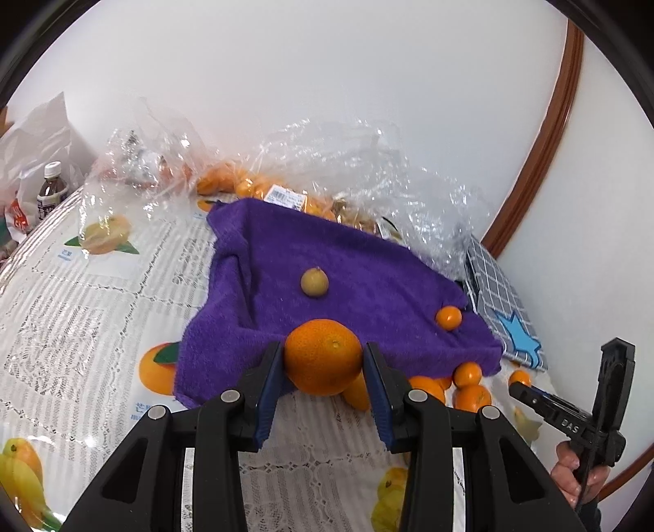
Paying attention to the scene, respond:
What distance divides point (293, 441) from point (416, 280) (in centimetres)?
31.7

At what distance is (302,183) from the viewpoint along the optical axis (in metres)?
0.388

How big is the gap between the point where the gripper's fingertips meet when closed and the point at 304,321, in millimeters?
86

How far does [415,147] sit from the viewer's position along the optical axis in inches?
18.39

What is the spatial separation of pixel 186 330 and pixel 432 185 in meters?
0.407

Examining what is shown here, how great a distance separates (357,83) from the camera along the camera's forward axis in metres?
0.358

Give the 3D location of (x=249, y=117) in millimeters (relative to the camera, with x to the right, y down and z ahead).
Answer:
(-131, -293, 363)

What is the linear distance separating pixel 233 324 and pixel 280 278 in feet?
0.363

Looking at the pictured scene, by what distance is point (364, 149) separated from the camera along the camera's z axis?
15.72 inches

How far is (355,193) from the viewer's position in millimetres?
420

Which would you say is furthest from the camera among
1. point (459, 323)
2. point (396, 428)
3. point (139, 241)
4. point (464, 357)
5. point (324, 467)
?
point (459, 323)

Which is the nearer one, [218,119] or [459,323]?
[459,323]

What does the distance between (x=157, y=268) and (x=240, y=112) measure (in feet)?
1.084

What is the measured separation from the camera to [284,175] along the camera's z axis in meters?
0.378

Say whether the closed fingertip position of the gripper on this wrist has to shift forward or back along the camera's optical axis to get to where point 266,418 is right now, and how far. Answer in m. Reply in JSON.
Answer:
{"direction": "back", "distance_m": 0.055}

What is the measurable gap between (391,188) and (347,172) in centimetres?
8.4

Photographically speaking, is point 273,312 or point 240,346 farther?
point 273,312

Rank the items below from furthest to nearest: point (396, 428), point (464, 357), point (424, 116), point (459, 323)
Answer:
point (424, 116) > point (459, 323) > point (464, 357) > point (396, 428)

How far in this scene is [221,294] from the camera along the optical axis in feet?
0.523

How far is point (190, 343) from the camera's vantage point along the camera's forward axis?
0.457 feet

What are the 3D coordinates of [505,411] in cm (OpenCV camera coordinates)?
(23.0, 16.2, 22.8)

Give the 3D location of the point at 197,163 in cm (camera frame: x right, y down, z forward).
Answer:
(-17.2, -16.2, 28.3)

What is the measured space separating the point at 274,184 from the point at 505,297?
1.750 ft

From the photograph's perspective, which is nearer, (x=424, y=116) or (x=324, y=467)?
(x=324, y=467)

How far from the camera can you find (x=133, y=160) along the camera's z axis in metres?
0.202

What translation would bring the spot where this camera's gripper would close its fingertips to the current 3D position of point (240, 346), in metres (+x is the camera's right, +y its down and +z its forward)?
(-0.047, 0.001, 0.004)

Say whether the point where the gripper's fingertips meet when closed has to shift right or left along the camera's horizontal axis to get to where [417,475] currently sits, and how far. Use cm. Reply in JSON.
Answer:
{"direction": "right", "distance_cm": 2.3}
